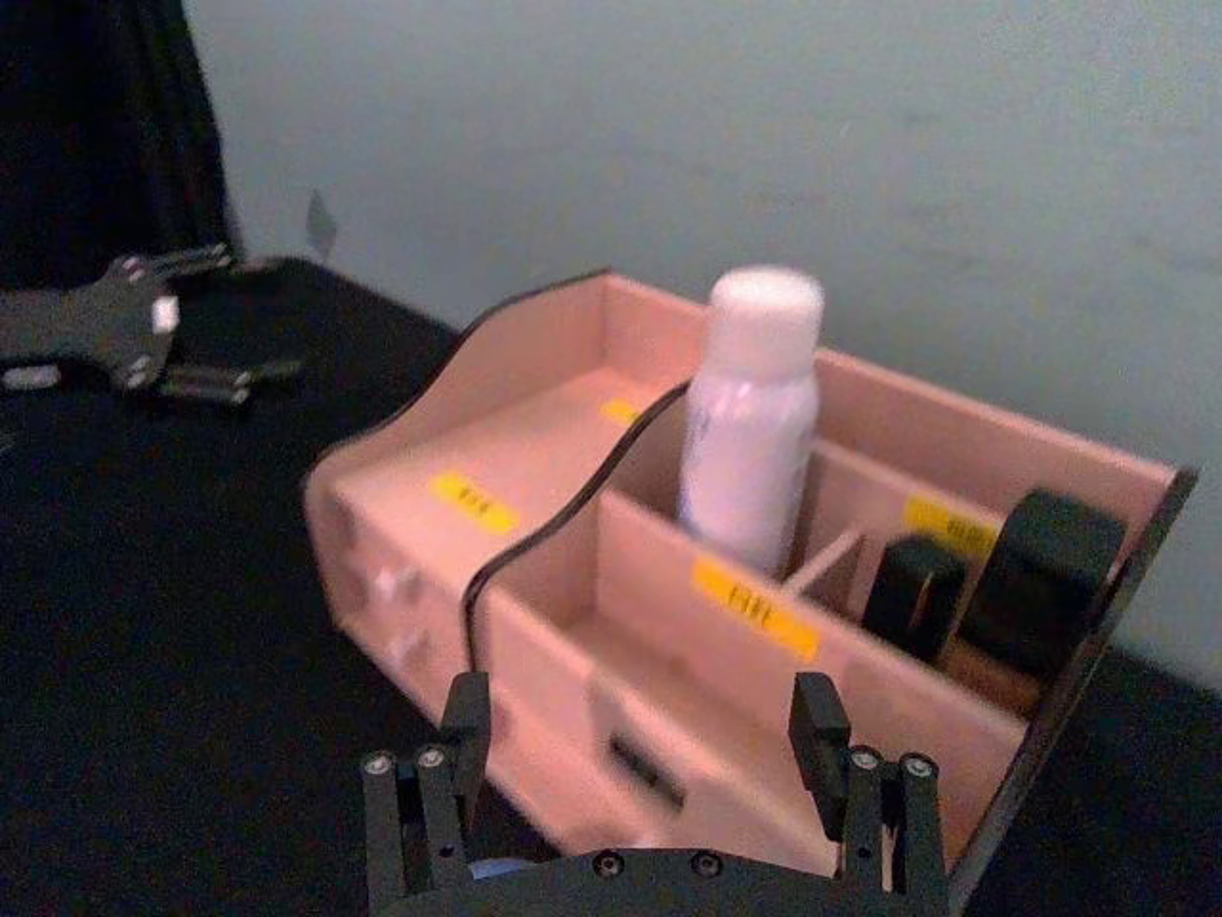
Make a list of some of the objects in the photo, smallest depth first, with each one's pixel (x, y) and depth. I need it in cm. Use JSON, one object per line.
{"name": "small black box", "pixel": [1047, 568], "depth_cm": 19.8}
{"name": "small black box", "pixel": [917, 587], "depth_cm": 23.0}
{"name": "white spray bottle", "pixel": [753, 400], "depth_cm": 24.1}
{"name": "pink storage box", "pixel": [514, 522], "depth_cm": 30.9}

